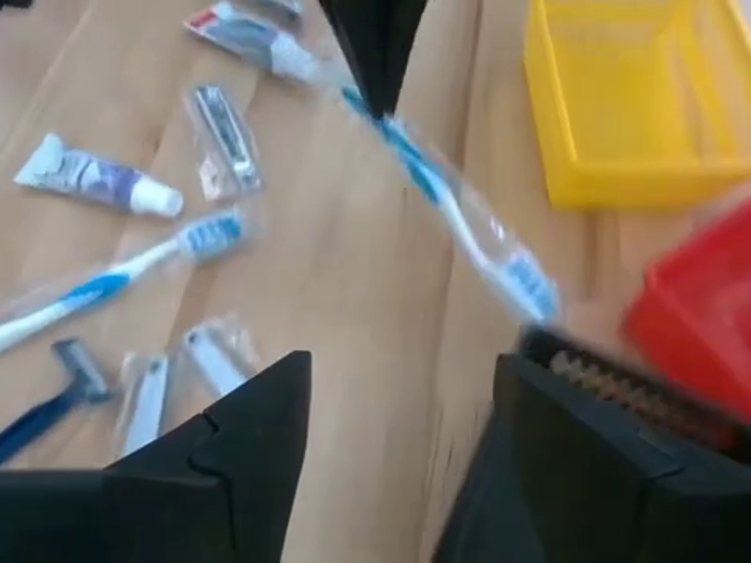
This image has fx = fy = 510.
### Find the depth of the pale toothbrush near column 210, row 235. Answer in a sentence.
In camera coordinates, the pale toothbrush near column 210, row 235 has a depth of 27 centimetres.

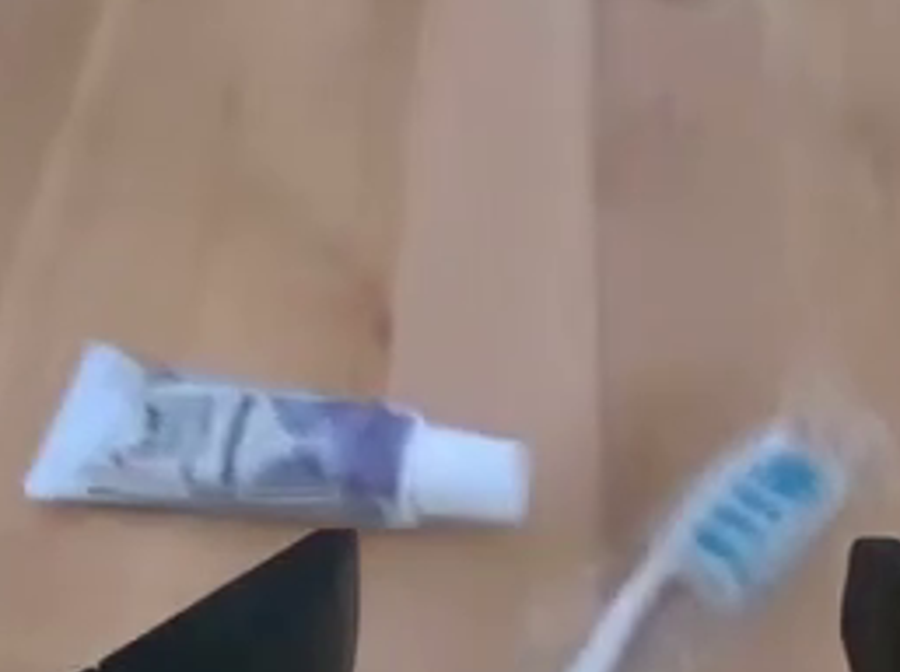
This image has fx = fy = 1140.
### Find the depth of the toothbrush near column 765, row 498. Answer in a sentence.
In camera coordinates, the toothbrush near column 765, row 498 has a depth of 21 centimetres.

